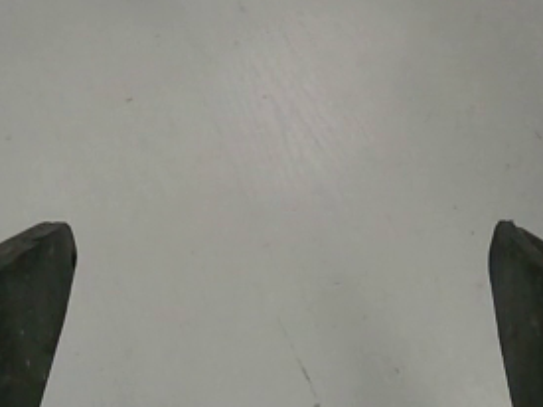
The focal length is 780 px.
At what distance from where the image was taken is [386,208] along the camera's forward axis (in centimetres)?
34.5

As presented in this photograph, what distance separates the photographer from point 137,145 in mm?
387

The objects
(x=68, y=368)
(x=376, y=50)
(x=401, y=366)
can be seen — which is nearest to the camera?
(x=401, y=366)

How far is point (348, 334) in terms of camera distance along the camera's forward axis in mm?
324

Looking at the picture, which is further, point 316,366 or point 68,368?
point 68,368

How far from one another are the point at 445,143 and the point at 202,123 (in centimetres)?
11.9

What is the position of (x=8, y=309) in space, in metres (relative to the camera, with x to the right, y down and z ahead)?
(-0.041, 0.016, 0.124)

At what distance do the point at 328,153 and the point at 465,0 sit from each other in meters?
0.110

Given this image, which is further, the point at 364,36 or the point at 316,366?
the point at 364,36

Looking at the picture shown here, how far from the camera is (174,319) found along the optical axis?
0.343m

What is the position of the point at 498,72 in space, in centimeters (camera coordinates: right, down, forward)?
(11.0, -6.3, 36.5)

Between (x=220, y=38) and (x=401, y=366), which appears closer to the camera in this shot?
(x=401, y=366)

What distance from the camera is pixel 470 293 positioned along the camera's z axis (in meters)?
0.320

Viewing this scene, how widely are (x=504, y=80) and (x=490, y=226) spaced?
7.7 centimetres

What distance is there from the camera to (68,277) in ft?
0.511

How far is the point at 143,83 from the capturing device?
0.404 meters

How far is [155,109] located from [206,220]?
2.80 inches

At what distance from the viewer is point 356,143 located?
36.3cm

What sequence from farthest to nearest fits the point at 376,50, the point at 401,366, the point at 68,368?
the point at 376,50 > the point at 68,368 > the point at 401,366

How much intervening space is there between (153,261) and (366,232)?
9.8 cm

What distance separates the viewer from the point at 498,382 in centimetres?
30.3

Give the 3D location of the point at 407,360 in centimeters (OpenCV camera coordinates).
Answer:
(5.5, 6.3, 31.4)

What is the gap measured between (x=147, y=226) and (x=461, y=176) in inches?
5.77
